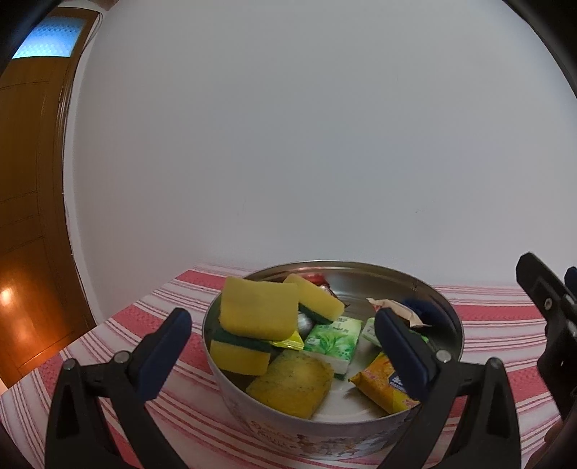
Q: What is the Euclidean distance between the surface at (440, 153) and the surface at (191, 238), in centimetres? Roughly is fine. Just the number.
A: 59
Q: From this vantage point, how far off is the surface at (191, 238), in centimetres? Roughly is fine. Just the number.
A: 53
Q: What's the z-distance of the surface at (289, 199) from the camera, in centimetres? Roughly is fine. Just the number.
A: 42
